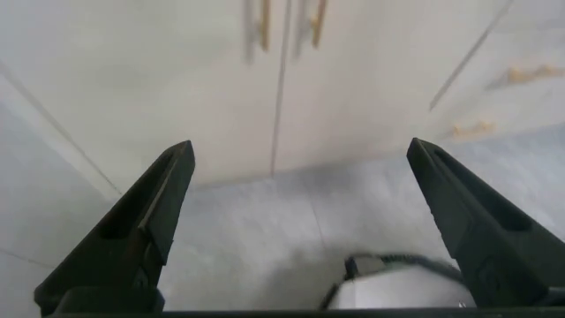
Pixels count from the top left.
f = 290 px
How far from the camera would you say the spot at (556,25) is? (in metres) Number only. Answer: 0.593
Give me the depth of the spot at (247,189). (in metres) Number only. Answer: 0.909
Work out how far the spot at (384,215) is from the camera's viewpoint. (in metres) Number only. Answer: 0.908
